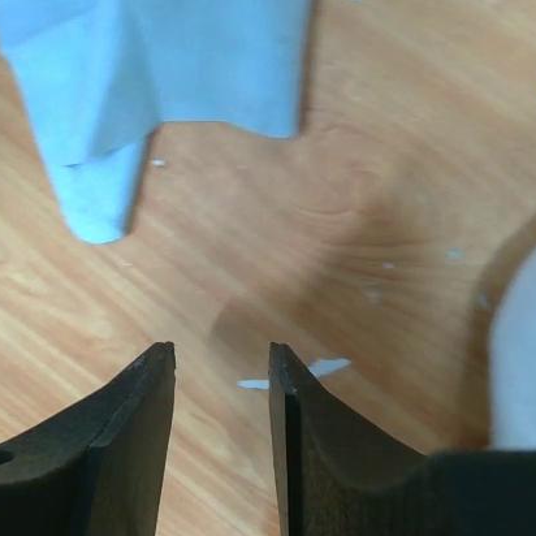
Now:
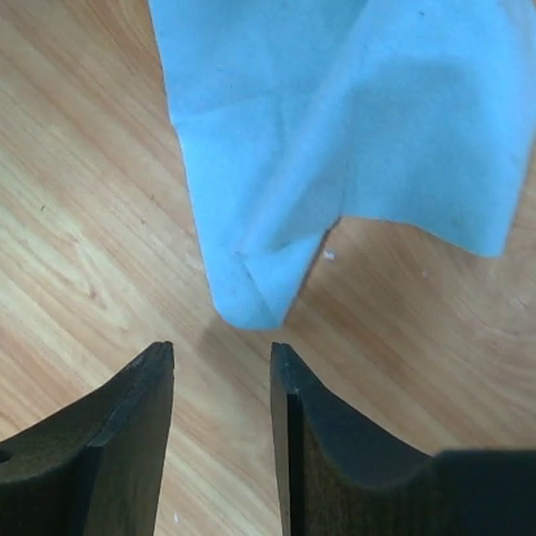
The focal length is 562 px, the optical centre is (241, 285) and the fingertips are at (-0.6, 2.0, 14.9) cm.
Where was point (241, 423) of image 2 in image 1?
[110, 335]
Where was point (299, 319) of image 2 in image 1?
[142, 228]
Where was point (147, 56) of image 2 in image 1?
out of view
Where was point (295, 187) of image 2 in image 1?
[102, 93]
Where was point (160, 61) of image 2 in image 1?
out of view
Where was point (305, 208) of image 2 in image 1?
[115, 113]
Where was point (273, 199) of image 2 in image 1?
[89, 107]
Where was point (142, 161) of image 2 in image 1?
out of view
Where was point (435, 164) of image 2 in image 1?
[223, 57]
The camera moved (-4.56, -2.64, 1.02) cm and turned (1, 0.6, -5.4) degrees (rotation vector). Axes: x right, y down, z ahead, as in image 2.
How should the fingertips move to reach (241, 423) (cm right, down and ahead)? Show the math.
In image 1: (110, 335)
Lens distortion: small
Without the rotation = (110, 335) rotated by (-1, -0.6, 5.4) degrees = (99, 332)
Parallax in x = 99 - 241 = -142 px
Pixels from centre = 99 - 241 = -142 px
Depth = (focal length * move right - pixels from centre * move ahead) / parallax = (562 * (-4.56) - (-142) * 1.02) / (-142) = (-2562.72 - (-144.84)) / (-142) = -2417.88 / (-142) = 17.0 cm
Right of the camera = (x - centre x) * depth / focal length = (241 - 241) * 17.0 / 562 = 0.0 cm
Down from the camera = (y - centre y) * depth / focal length = (423 - 285) * 17.0 / 562 = 4.2 cm
From the fingertips = (right, down, depth) - fingertips = (0.0, 4.2, 17.0) - (-0.6, 2.0, 14.9) = (0.6, 2.2, 2.1) cm
If I closed now, would that point be between the fingertips? no
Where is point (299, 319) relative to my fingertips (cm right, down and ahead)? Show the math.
In image 1: (142, 228)
Lens distortion: small
Without the rotation = (142, 228) rotated by (-1, -0.6, 5.4) degrees = (141, 228)
Parallax in x = 141 - 299 = -158 px
Pixels from centre = 141 - 241 = -100 px
Depth = (focal length * move right - pixels from centre * move ahead) / parallax = (562 * (-4.56) - (-100) * 1.02) / (-158) = (-2562.72 - (-102)) / (-158) = -2460.72 / (-158) = 15.6 cm
Right of the camera = (x - centre x) * depth / focal length = (299 - 241) * 15.6 / 562 = 1.6 cm
Down from the camera = (y - centre y) * depth / focal length = (319 - 285) * 15.6 / 562 = 0.9 cm
From the fingertips = (right, down, depth) - fingertips = (1.6, 0.9, 15.6) - (-0.6, 2.0, 14.9) = (2.2, -1.1, 0.7) cm
If I closed now, would that point be between the fingertips? maybe
